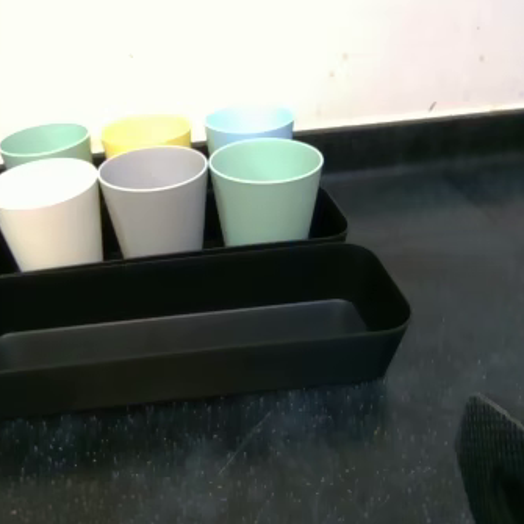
Q: Does nudging the yellow cup seen at (141,132) toward the right edge of the picture mean closing in on the pale green cup seen at (252,211) sideways?
A: Yes.
Q: A vertical line starts at the photo's centre and slides sideways. To reach a side edge without ever crossing the white cup seen at (33,210), which way should it slide, right or left?
A: Right.
Q: If this image were shown on a transparent display and viewed from its front, is the pale green cup seen at (252,211) to the left or right of the white cup seen at (33,210)?
A: Right.
